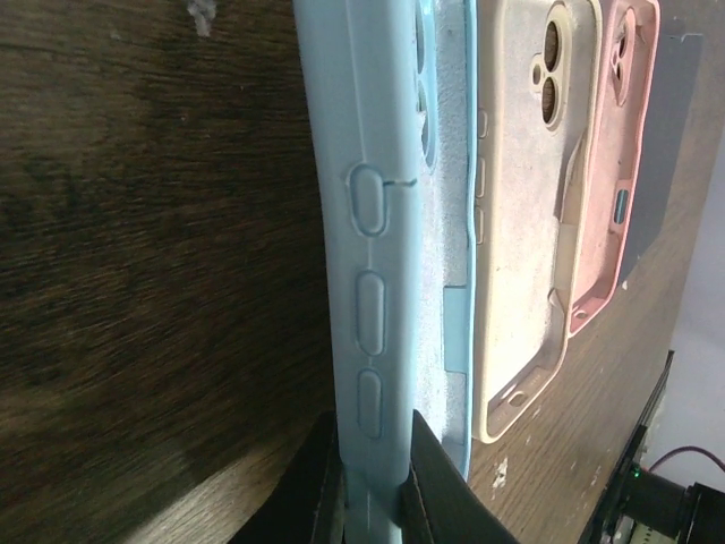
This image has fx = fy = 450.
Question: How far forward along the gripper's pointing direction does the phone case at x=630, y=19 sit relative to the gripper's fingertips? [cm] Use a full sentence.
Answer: Moving straight along its axis, the tool tip reaches the level of the phone case at x=630, y=19 after 16.2 centimeters.

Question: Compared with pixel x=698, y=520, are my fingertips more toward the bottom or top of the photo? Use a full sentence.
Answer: The fingertips are nearer the top of the photo than pixel x=698, y=520.

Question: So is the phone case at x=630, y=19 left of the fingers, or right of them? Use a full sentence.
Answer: Horizontally, the phone case at x=630, y=19 is offset from the gripper to the right.

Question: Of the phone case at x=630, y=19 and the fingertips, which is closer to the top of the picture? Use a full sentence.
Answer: The phone case at x=630, y=19 is nearer the top of the picture than the fingertips.

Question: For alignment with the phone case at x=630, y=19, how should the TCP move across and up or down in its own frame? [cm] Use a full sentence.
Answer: The in-plane displacement from the gripper axis to the phone case at x=630, y=19 amounts to 12.1 centimeters right and 9.4 centimeters up.

